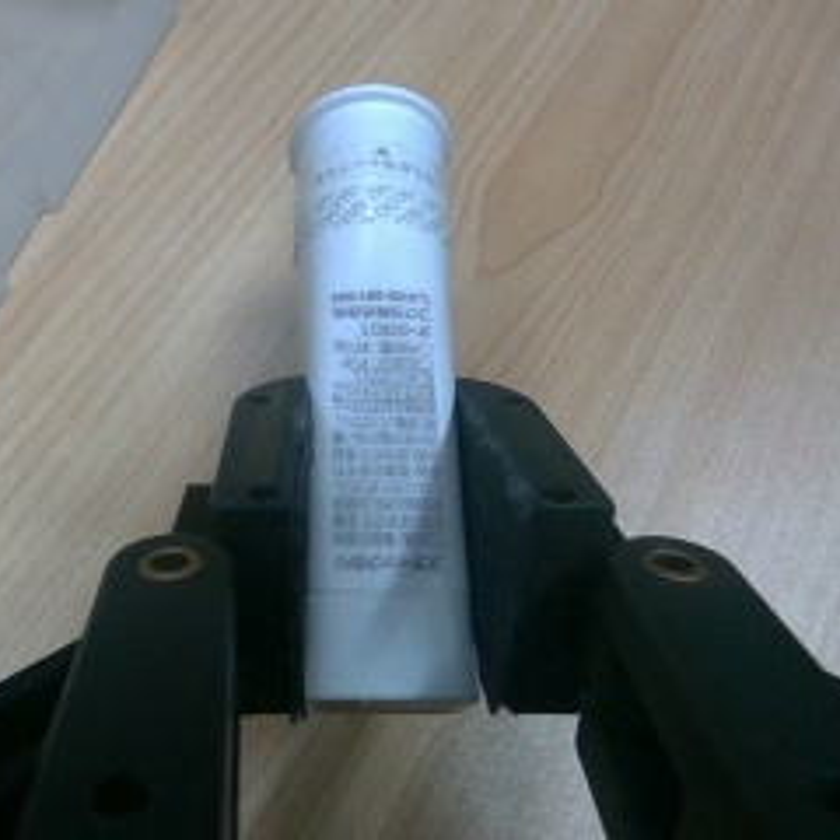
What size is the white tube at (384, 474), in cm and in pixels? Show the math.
Actual span ≈ 7.7 cm
Edge pixels: (374, 85), (390, 708)
Span in the image = √((390 − 374)² + (708 − 85)²) = 623 px
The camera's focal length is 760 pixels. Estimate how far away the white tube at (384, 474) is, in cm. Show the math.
Distance from the camera = focal length × actual span ÷ span in the image = 760 × 7.7 ÷ 623 = 9.4 cm
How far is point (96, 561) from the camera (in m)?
0.135
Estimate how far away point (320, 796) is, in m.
0.117
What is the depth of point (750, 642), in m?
0.062
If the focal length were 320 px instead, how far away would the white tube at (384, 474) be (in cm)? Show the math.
Distance from the camera = focal length × actual span ÷ span in the image = 320 × 7.7 ÷ 623 = 4.0 cm
